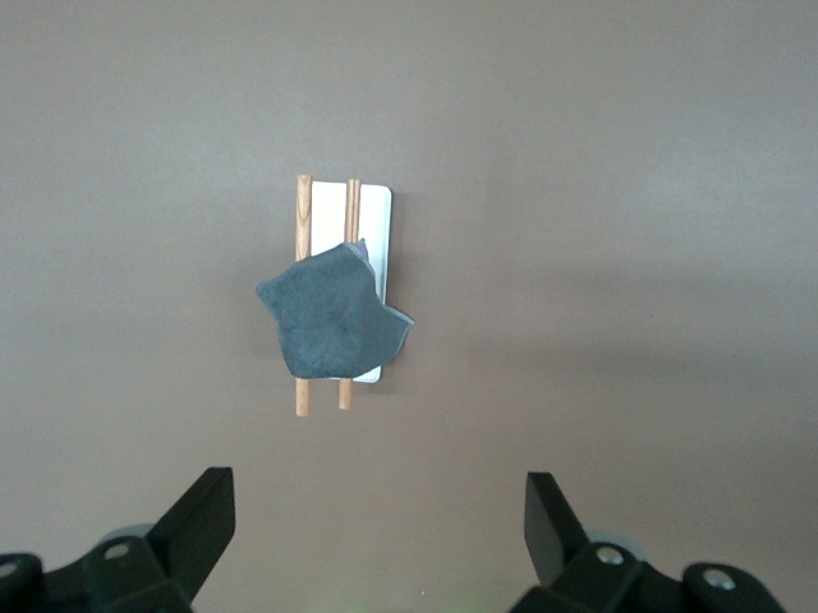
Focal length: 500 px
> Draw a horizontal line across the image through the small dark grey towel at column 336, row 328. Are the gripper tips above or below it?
Below
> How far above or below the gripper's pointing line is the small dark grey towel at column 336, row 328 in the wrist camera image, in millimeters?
Up by 16mm
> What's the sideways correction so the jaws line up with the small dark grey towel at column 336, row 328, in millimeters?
Left by 66mm
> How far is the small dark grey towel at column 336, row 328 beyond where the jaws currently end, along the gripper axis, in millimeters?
~334mm
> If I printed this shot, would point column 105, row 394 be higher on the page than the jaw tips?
Yes
